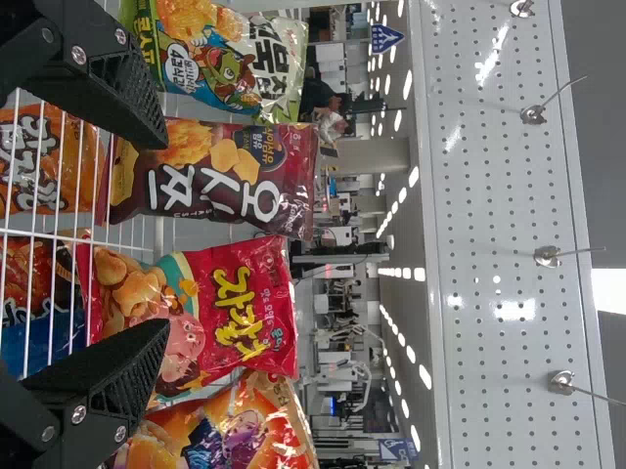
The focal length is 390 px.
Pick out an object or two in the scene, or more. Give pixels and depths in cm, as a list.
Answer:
- Gkobukchip (217, 58): 45.3 cm

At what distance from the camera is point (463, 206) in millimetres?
470

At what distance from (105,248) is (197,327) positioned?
124 mm

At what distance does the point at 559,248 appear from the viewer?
1.475ft

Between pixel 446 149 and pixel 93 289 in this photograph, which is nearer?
pixel 93 289

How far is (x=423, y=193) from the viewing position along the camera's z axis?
0.474m

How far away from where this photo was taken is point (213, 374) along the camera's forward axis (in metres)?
0.397

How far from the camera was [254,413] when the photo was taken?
17.11 inches

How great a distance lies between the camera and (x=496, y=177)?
0.469 meters

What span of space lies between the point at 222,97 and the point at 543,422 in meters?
0.529

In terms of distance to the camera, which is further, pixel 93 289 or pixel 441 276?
pixel 441 276

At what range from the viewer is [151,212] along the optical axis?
42.1 cm

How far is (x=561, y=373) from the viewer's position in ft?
1.429

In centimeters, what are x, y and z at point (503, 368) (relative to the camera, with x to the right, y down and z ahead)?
(21.4, 15.8, 44.1)

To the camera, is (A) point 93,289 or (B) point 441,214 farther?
(B) point 441,214

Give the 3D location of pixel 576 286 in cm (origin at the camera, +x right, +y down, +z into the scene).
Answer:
(30.1, 6.4, 44.4)

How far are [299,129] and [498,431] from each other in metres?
0.429

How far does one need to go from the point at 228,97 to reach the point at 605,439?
22.78 inches
